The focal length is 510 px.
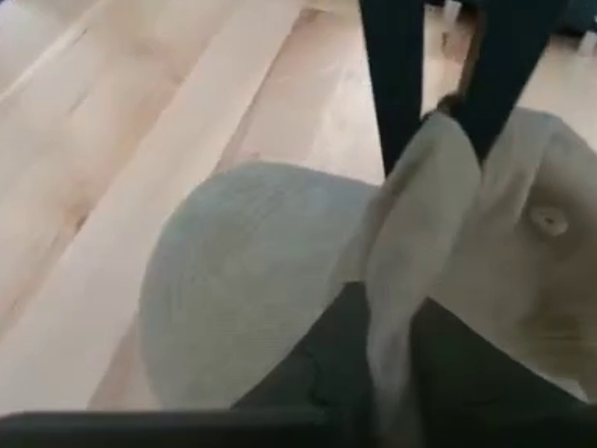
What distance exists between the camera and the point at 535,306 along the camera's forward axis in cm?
12.6

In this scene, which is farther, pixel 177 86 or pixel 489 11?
pixel 177 86

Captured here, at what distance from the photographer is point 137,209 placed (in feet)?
0.85

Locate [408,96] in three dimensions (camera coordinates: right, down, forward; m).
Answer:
(0.020, -0.023, 0.090)

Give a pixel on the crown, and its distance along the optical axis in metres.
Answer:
(417, 240), 0.089 metres

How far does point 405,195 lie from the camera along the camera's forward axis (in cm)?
9.3

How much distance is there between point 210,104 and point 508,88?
24.7 cm

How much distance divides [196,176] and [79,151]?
6.6cm

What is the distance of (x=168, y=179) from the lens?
0.27m

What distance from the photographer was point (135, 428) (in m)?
0.04

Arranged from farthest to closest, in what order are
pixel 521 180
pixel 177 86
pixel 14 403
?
pixel 177 86, pixel 14 403, pixel 521 180

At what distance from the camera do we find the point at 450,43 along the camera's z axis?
363mm

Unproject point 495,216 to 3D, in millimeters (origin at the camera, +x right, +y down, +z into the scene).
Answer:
(46, -2, 114)

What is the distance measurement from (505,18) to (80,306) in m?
0.21

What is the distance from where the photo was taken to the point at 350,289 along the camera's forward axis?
0.327 ft

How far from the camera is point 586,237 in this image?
116 mm

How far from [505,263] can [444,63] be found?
10.39 inches

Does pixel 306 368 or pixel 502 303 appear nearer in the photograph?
pixel 306 368
